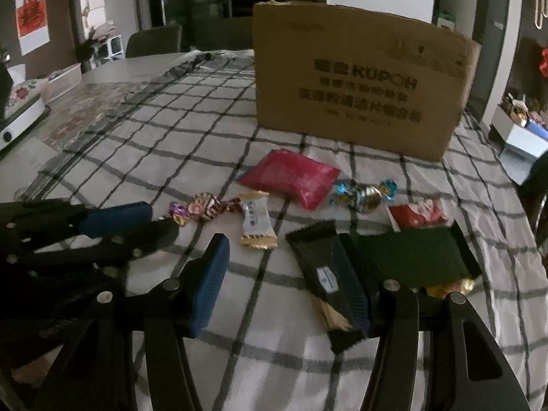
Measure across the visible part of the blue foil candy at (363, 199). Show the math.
Actual size ≈ 2.5 cm
Opposite edges: (363, 183), (364, 213)
Size in the image = √((364 − 363)² + (213 − 183)²) = 30 px
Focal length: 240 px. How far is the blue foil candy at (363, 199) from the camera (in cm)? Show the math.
Depth = focal length × actual size / size in the image = 240 × 2.5 / 30 = 20.0 cm
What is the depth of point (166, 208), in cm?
19.3
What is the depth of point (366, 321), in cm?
6.3
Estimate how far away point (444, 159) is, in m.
0.249
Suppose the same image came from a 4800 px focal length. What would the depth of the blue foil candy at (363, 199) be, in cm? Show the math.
Depth = focal length × actual size / size in the image = 4800 × 2.5 / 30 = 400.0 cm
